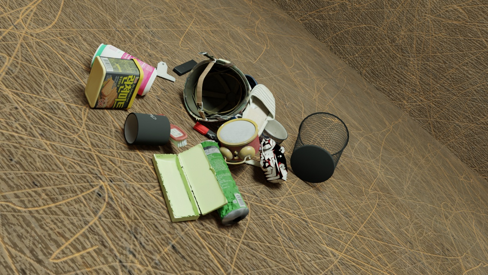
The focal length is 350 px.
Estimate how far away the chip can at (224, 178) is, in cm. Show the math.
Opposite edges: (207, 140), (237, 222)
Real span across the line of sight ~ 22.0 cm
Apparent span = sqrt((237 - 207)**2 + (222 - 140)**2) = 87 px
Distance = focal length * real span / apparent span = 350 * 22.0 / 87 = 88.5 cm
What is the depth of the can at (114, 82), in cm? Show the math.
Opposite edges: (86, 83), (141, 82)
Real span across the line of sight ~ 13.8 cm
Apparent span = sqrt((141 - 86)**2 + (83 - 82)**2) = 55 px
Distance = focal length * real span / apparent span = 350 * 13.8 / 55 = 87.8 cm
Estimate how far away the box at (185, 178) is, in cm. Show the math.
Opposite edges: (171, 153), (192, 220)
Real span across the line of sight ~ 16.6 cm
Apparent span = sqrt((192 - 171)**2 + (220 - 153)**2) = 70 px
Distance = focal length * real span / apparent span = 350 * 16.6 / 70 = 83.0 cm
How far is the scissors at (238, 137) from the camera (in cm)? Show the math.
Opposite edges: (217, 137), (259, 137)
Real span across the line of sight ~ 13.4 cm
Apparent span = 259 - 217 = 42 px
Distance = focal length * real span / apparent span = 350 * 13.4 / 42 = 111.7 cm
